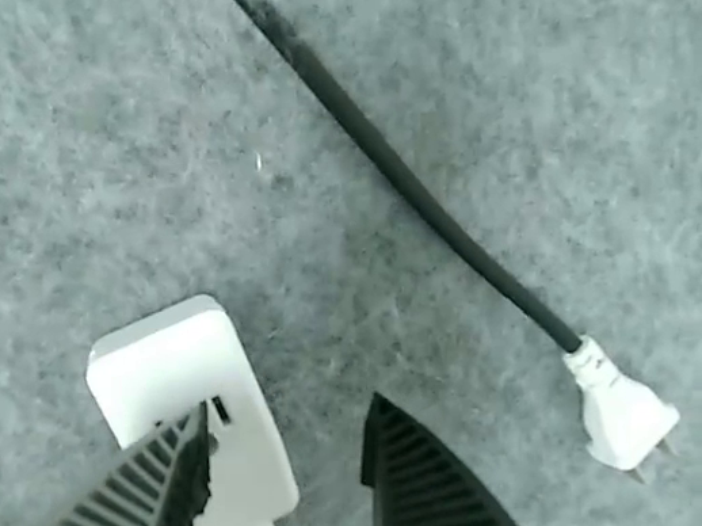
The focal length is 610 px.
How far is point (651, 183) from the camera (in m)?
0.17
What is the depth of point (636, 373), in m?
0.18
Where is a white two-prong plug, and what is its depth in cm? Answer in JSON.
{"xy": [628, 420], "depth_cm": 17.0}
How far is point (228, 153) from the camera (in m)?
0.13
